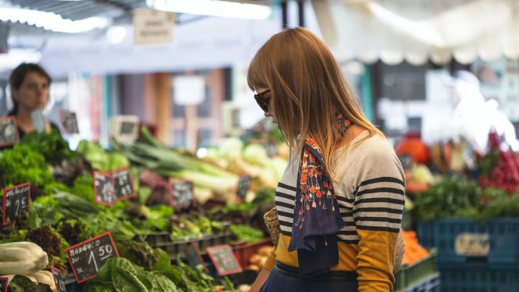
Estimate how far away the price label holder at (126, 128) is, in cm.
573.0
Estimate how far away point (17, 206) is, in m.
2.955
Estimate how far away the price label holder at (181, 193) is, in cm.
449.6
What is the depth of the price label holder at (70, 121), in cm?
477.3
